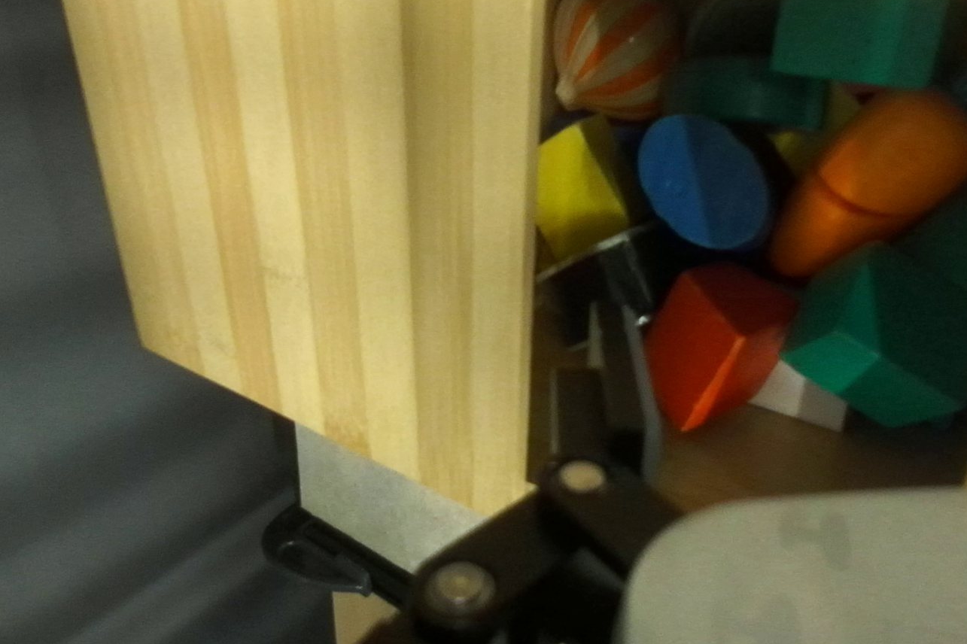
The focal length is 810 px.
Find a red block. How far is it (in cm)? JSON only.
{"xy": [725, 315], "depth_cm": 23.7}
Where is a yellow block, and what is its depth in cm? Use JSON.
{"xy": [585, 177], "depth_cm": 26.9}
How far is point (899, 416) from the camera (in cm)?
22.2
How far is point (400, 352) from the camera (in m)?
0.243
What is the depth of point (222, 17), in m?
0.229
